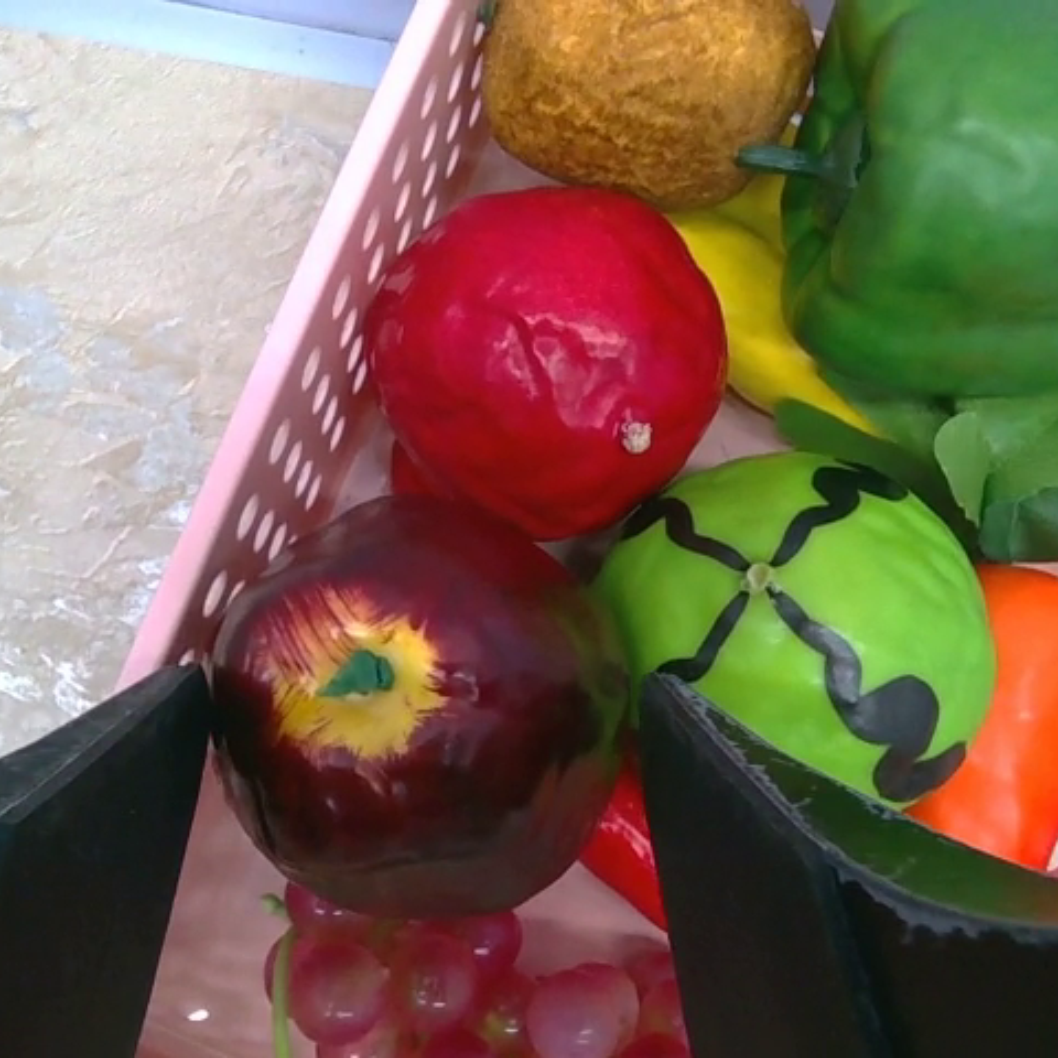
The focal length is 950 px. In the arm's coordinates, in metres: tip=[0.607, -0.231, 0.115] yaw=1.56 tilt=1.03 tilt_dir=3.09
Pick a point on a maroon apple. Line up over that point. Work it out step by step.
Maroon apple: pixel (406, 763)
Spot straight below the gripper: (421, 690)
Error right in the image ≈ -0.003 m
Error up in the image ≈ -0.010 m
Image right, in the arm's axes = (cos(yaw), sin(yaw)) = (cos(1.56), sin(1.56)) = (0.011, 1.000)
Image up, in the arm's axes = (-sin(yaw), cos(yaw)) = (-1.000, 0.011)
Move = error right · image right + error up · image up = -0.003 · (0.011, 1.000) + (-0.010) · (-1.000, 0.011) = (0.010, -0.003) m
New position = tip + move = (0.607, -0.231) + (0.010, -0.003) = (0.617, -0.234) m
Distance to move = √(0.010² + (-0.003)²) = 0.010 m
Lined up already (within 0.02 m)? 0.010 < 0.02, so yes
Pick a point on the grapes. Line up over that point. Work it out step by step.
Grapes: pixel (448, 992)
Spot straight below the gripper: (421, 690)
Error right in the image ≈ 0.008 m
Error up in the image ≈ -0.056 m
Image right, in the arm's axes = (cos(yaw), sin(yaw)) = (cos(1.56), sin(1.56)) = (0.011, 1.000)
Image up, in the arm's axes = (-sin(yaw), cos(yaw)) = (-1.000, 0.011)
Move = error right · image right + error up · image up = 0.008 · (0.011, 1.000) + (-0.056) · (-1.000, 0.011) = (0.056, 0.007) m
New position = tip + move = (0.607, -0.231) + (0.056, 0.007) = (0.663, -0.224) m
Distance to move = √(0.056² + 0.007²) = 0.056 m
Lined up already (within 0.02 m)? 0.056 ≥ 0.02, so no
